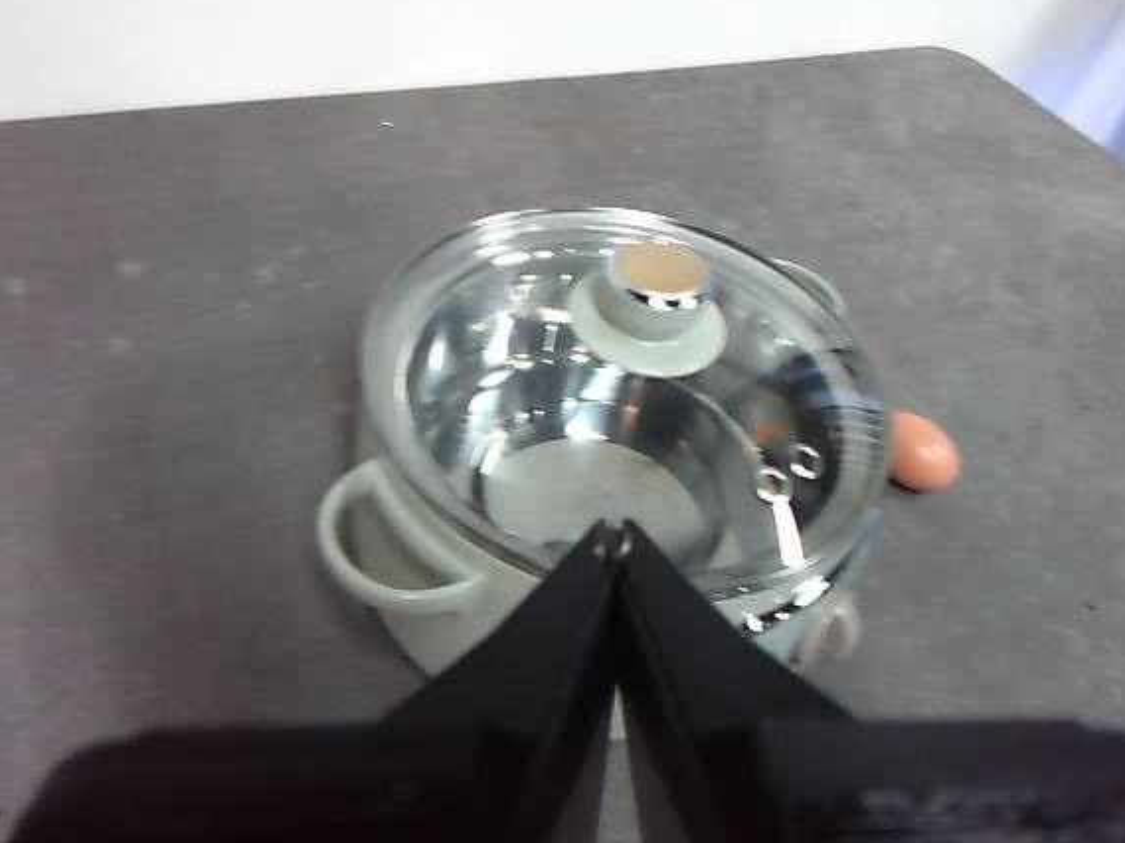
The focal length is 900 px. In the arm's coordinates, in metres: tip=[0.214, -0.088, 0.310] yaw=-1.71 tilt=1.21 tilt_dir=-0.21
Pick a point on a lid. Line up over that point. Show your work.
Lid: pixel (602, 422)
Where the gripper would land: below the image
Offset right in the image ~ 0.040 m
Offset up in the image ~ 0.291 m
Image right, in the arm's axes = (cos(yaw), sin(yaw)) = (cos(-1.71), sin(-1.71)) = (-0.139, -0.990)
Image up, in the arm's axes = (-sin(yaw), cos(yaw)) = (0.990, -0.139)
Move = offset right * image right + offset up * image up = 0.040 * (-0.139, -0.990) + 0.291 * (0.990, -0.139) = (0.283, -0.080) m
New position = tip + move = (0.214, -0.088) + (0.283, -0.080) = (0.497, -0.168) m
Length of the move = sqrt(0.283**2 + (-0.080)**2) = 0.294 m
Lined up already (within 0.02 m)? 0.294 >= 0.02, so no
